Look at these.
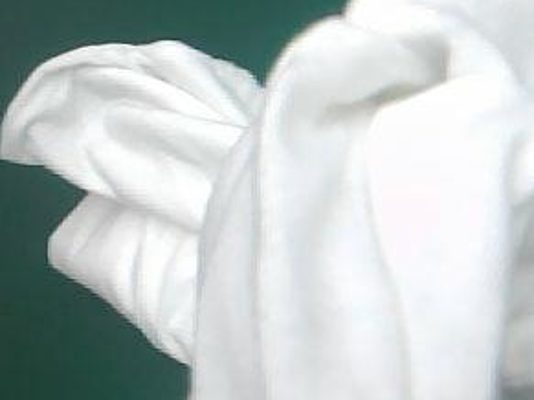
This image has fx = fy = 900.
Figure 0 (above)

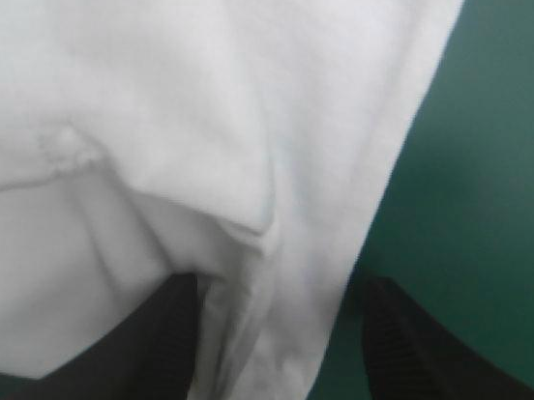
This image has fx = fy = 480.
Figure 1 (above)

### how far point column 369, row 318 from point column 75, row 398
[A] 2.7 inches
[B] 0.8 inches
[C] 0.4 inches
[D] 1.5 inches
[A]

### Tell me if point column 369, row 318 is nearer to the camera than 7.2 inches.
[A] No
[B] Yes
[B]

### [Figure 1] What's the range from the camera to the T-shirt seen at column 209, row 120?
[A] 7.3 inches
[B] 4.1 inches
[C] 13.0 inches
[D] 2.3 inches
[B]

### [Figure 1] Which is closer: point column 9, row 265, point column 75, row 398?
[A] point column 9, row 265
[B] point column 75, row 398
[B]

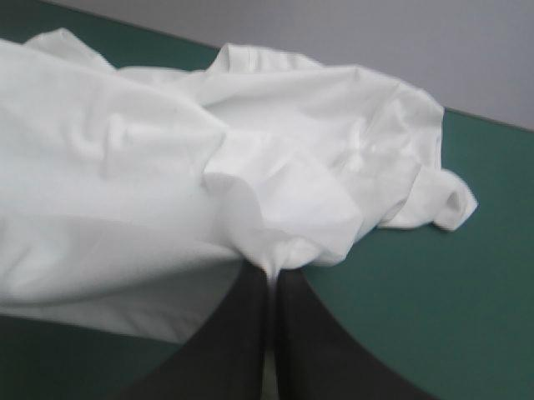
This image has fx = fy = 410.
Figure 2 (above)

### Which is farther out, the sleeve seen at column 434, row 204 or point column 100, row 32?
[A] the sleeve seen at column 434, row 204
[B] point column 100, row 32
[B]

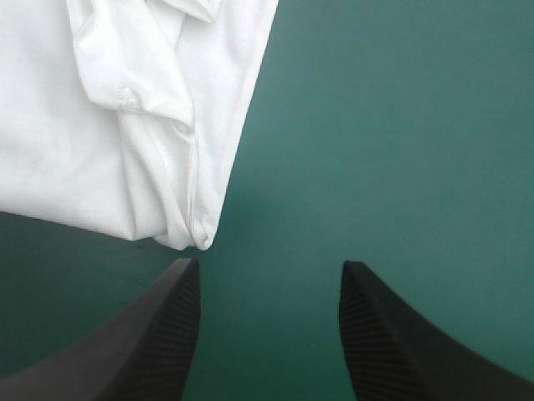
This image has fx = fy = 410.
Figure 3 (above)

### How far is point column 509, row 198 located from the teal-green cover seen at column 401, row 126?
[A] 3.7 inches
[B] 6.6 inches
[A]

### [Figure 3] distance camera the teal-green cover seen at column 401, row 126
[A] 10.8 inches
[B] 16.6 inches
[A]

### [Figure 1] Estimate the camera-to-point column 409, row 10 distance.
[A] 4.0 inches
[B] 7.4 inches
[A]

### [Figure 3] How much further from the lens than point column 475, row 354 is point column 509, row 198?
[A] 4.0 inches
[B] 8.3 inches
[B]

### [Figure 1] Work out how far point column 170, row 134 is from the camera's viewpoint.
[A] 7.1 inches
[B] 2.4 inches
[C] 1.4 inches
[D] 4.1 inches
[D]

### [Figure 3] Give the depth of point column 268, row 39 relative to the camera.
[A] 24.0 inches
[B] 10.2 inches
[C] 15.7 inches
[B]

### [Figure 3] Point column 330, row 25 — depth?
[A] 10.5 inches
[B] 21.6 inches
[A]

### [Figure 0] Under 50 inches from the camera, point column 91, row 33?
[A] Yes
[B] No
[A]

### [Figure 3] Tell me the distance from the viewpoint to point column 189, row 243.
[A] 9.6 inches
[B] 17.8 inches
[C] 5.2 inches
[A]

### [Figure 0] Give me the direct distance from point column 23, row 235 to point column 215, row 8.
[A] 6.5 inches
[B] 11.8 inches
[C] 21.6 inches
[A]

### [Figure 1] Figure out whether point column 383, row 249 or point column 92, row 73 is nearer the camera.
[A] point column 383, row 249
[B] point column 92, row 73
[B]

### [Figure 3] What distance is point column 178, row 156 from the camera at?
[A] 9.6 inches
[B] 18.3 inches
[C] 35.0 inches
[A]

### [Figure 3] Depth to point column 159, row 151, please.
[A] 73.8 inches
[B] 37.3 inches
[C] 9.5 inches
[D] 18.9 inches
[C]

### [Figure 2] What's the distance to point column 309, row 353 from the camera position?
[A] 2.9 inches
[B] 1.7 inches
[A]

